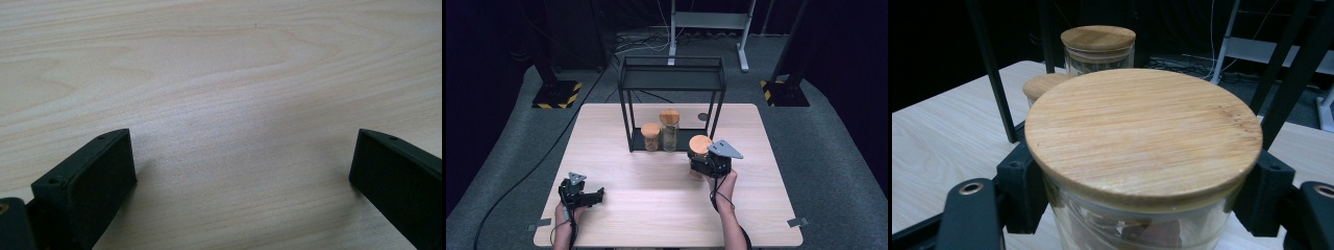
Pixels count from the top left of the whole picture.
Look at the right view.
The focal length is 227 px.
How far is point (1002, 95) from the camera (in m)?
0.29
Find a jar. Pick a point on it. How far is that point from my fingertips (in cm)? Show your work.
Where the fingertips would meet: at (1130, 138), depth ≈ 11.2 cm
Jar: at (1142, 156), depth ≈ 5.9 cm
Ahead = object depth - fingertip depth = 5.9 - 11.2 = -5.3 cm
Right of the fingertips ≈ -0.1 cm
Down from the fingertips ≈ 0.2 cm
Total distance = sqrt(ahead^2 + right^2 + down^2) = sqrt((-5.3)^2 + (-0.1)^2 + 0.2^2) = 5.3 cm
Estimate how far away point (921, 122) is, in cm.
38.6
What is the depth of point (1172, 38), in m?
2.08
